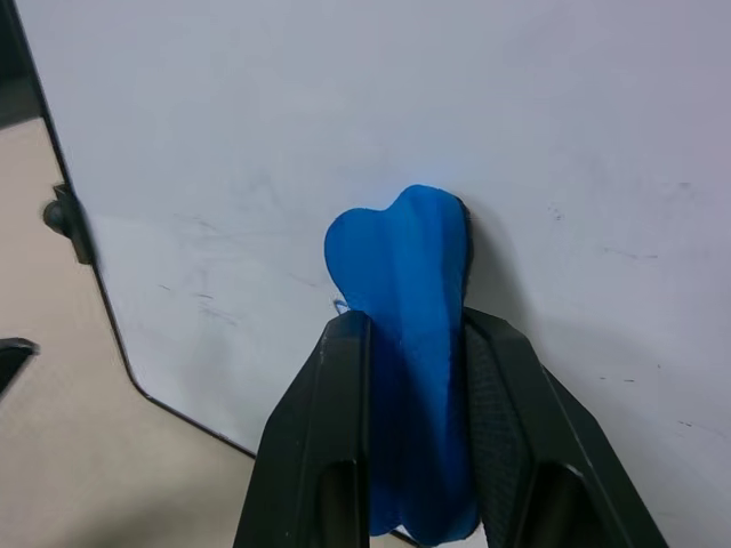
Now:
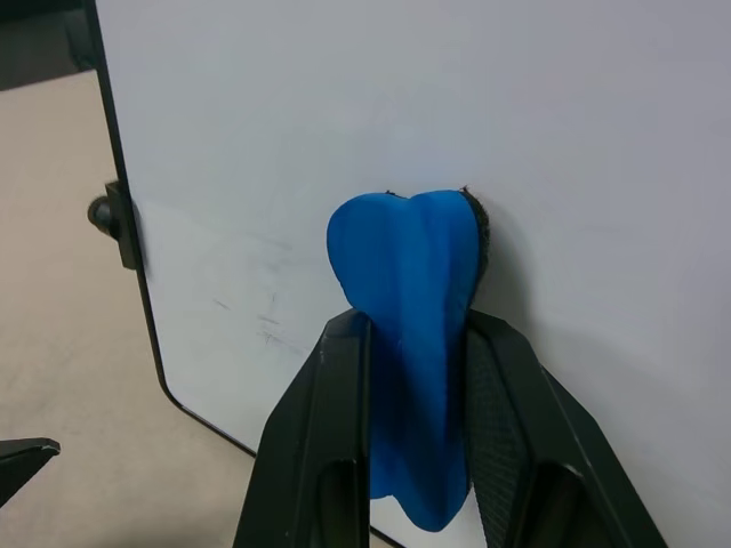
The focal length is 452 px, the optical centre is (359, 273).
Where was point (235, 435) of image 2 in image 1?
[201, 418]
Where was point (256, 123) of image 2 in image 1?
[168, 113]
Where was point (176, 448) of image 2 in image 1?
[147, 436]
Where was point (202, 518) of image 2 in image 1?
[172, 496]
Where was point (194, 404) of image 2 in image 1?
[163, 395]
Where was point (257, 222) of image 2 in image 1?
[182, 200]
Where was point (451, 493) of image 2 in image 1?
on the gripper
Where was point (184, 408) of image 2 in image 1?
[155, 400]
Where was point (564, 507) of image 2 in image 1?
on the gripper
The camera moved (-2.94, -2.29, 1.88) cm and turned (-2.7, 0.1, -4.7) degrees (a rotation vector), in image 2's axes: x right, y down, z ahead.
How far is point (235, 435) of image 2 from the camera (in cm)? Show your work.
Match in image 1: (201, 418)
Lens distortion: small
With the camera's turn undone = (201, 418) rotated by (2.7, -0.1, 4.7) degrees = (192, 382)
Disparity in y = 382 - 435 = -53 px
Pixels from centre = 382 - 273 = 109 px
Depth = (focal length * move down - pixels from centre * move ahead) / disparity = (452 * (-2.29) - 109 * 1.88) / (-53) = (-1035.08 - 204.92) / (-53) = -1240 / (-53) = 23.4 cm
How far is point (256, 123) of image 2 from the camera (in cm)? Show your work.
Match in image 1: (168, 113)
Lens distortion: small
With the camera's turn undone = (168, 113) rotated by (2.7, -0.1, 4.7) degrees = (178, 73)
Disparity in x = 178 - 256 = -78 px
Pixels from centre = 178 - 359 = -181 px
Depth = (focal length * move right - pixels from centre * move ahead) / disparity = (452 * (-2.94) - (-181) * 1.88) / (-78) = (-1328.88 - (-340.28)) / (-78) = -988.6 / (-78) = 12.7 cm
